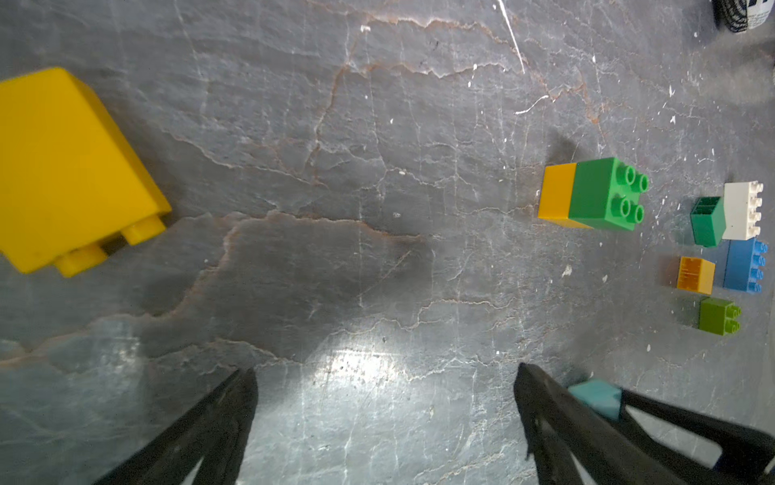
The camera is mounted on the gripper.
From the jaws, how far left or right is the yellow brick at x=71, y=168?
It's 3.1in to the left.
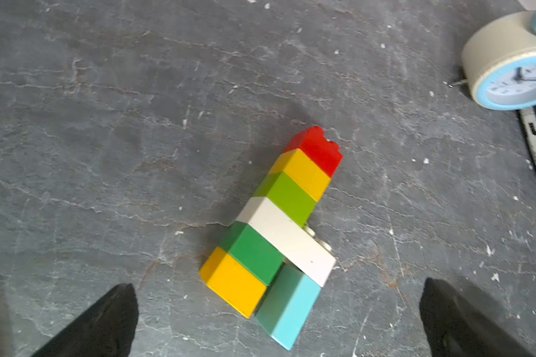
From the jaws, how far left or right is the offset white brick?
It's 0.2in to the right.
